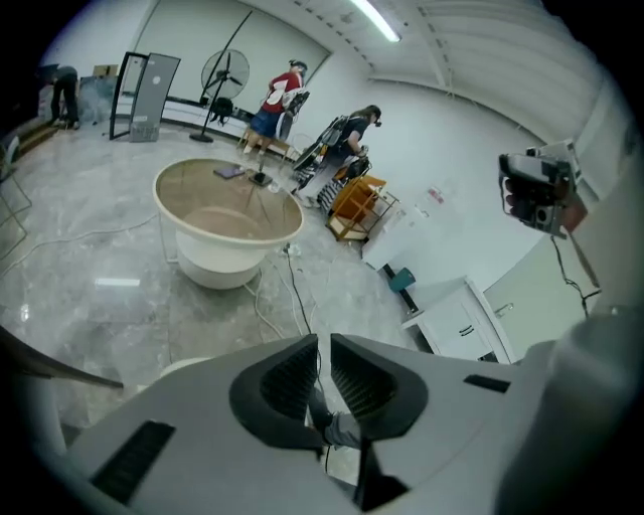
### Identify whichever of the spot at pixel (397, 317) and the spot at pixel (265, 196) lies farther from the camera. Use a full sentence.
Of the spot at pixel (397, 317) and the spot at pixel (265, 196), the one sitting further away is the spot at pixel (397, 317).

### Answer this for the image: the spot at pixel (312, 188) closer to the camera than the spot at pixel (343, 294)? Reply YES or NO.
NO

### the spot at pixel (218, 156) further than 1 m from cam
Reply YES or NO.
YES

